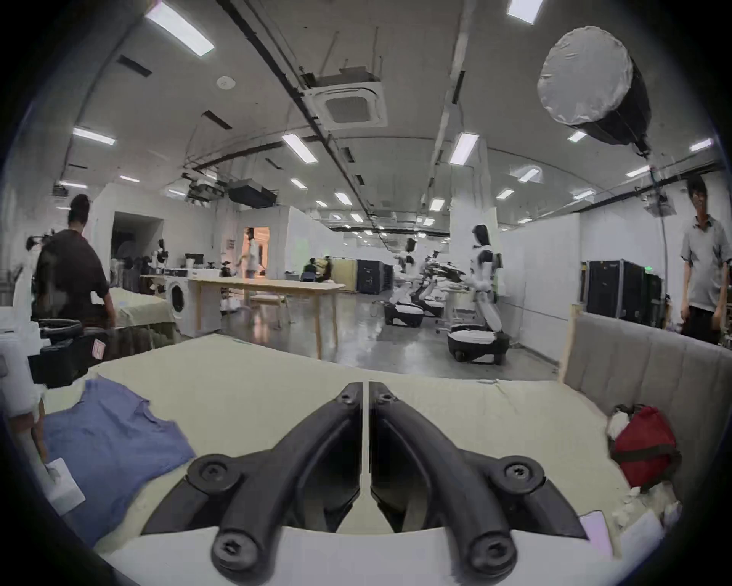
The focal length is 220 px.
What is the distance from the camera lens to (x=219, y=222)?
6.42 meters

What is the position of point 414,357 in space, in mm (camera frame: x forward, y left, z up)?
(2334, -552, -720)

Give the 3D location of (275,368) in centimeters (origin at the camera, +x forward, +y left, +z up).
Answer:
(85.5, 39.6, -32.6)

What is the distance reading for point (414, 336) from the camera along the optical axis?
3216 millimetres

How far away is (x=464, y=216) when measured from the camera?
5303 mm

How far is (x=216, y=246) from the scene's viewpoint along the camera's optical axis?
6484 millimetres

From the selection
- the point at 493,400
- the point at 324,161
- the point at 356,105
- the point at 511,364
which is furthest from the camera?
the point at 324,161

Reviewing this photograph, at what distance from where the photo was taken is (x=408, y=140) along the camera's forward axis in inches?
214.93

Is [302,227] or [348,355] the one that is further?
[302,227]

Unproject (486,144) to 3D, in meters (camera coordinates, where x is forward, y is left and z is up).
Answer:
(4.714, -3.536, 4.364)

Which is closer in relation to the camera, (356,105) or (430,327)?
(356,105)

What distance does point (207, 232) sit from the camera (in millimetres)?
6197

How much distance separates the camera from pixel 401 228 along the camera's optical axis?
27.996 feet

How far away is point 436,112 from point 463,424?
5.98 metres

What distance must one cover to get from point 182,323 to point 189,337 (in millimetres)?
202

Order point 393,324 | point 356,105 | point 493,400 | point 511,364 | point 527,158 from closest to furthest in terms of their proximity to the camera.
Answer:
point 493,400 → point 511,364 → point 356,105 → point 393,324 → point 527,158

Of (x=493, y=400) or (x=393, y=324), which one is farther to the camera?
(x=393, y=324)

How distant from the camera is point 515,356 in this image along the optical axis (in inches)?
89.41

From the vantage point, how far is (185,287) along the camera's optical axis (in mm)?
1987

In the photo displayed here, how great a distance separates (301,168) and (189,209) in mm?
4495

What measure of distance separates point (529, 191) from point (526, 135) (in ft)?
9.25

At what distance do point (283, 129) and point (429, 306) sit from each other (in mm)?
5912

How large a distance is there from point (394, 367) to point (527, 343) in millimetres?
1987
